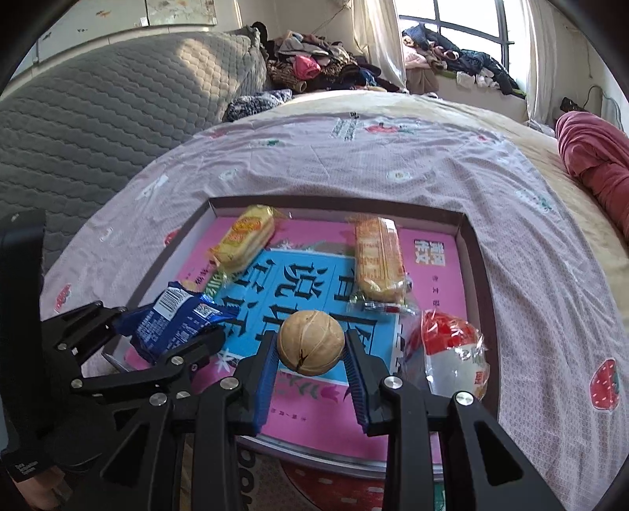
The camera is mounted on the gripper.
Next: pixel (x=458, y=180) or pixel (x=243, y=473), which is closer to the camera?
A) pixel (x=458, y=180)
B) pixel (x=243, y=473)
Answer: B)
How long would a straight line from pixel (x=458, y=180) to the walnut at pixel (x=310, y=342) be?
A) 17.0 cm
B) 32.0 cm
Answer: B)
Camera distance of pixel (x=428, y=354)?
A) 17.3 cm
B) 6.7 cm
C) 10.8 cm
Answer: C)
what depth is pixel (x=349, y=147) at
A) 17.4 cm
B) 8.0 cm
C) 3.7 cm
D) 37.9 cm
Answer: D)
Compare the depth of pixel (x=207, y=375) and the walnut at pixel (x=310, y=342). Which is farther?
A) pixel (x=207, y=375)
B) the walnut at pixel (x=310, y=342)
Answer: A)
